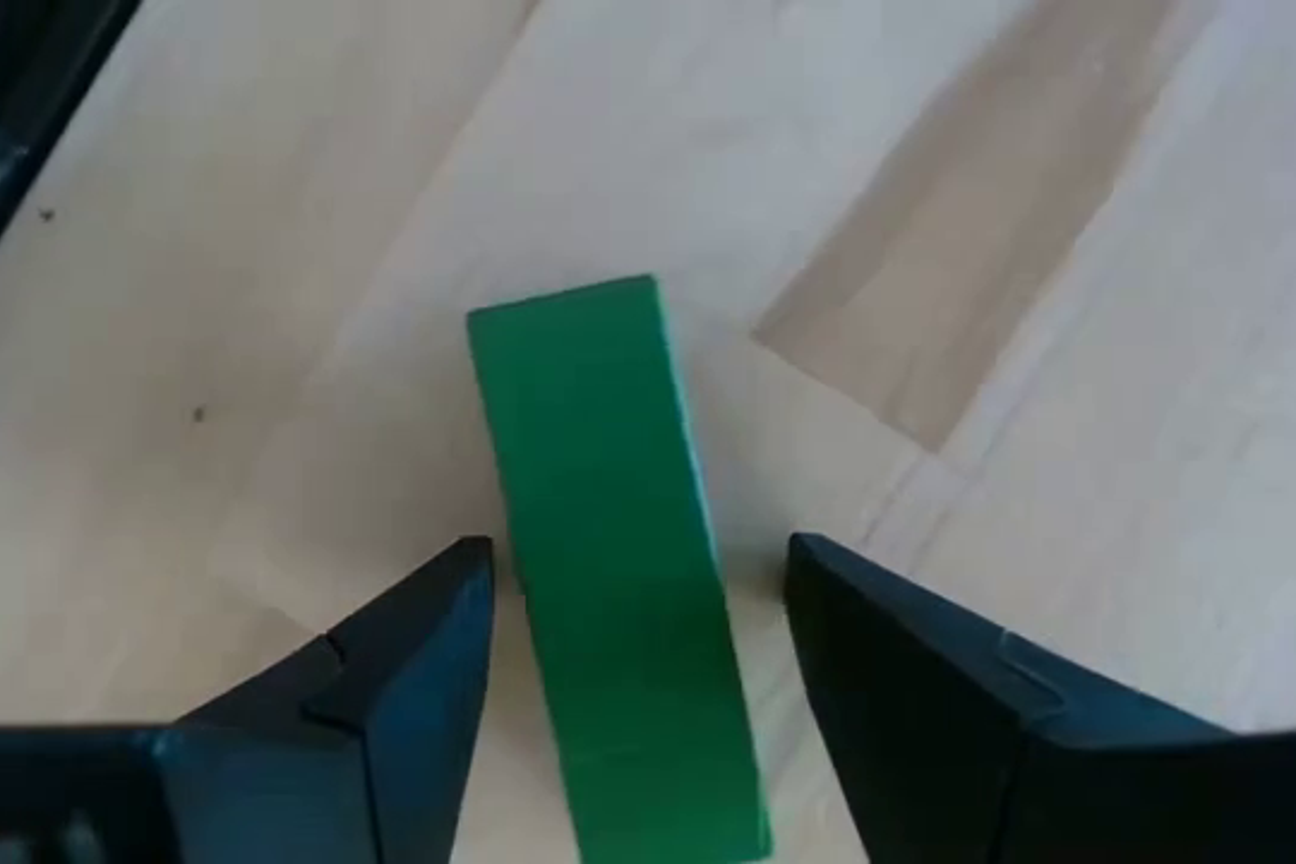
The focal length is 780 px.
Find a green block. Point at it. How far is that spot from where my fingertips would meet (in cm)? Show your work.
Where the fingertips would meet: pixel (655, 567), depth ≈ 10.9 cm
Green block: pixel (572, 349), depth ≈ 9.3 cm
Ahead = object depth − fingertip depth = 9.3 − 10.9 = -1.6 cm
Right of the fingertips ≈ -1.1 cm
Down from the fingertips ≈ -2.9 cm
Straight-line distance = √(ahead² + right² + down²) = √((-1.6)² + (-1.1)² + (-2.9)²) = 3.5 cm
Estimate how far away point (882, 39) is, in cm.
10.5
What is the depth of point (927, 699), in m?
0.072
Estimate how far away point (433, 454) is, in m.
0.108
